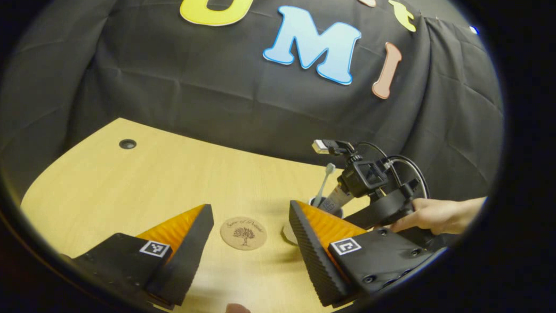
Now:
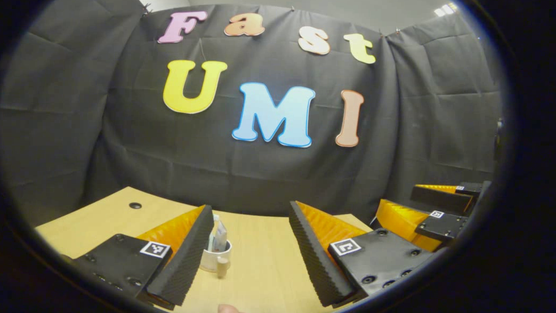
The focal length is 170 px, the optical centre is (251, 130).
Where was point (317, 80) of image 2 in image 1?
[362, 25]
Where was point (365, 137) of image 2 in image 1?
[394, 93]
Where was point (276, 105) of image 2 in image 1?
[319, 33]
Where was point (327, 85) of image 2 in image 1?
[372, 32]
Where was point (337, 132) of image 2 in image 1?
[375, 79]
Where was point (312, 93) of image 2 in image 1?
[358, 34]
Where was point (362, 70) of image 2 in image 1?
[403, 33]
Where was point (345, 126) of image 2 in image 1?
[383, 76]
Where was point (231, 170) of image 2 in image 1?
[256, 98]
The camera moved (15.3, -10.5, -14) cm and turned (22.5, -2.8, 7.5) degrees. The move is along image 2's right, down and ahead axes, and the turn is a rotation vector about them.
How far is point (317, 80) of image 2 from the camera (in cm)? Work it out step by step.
In image 1: (362, 25)
Lens distortion: too large to triangulate
Depth ≈ 89.8 cm
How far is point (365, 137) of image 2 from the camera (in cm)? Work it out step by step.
In image 1: (394, 93)
Lens distortion: too large to triangulate
Depth ≈ 83.6 cm
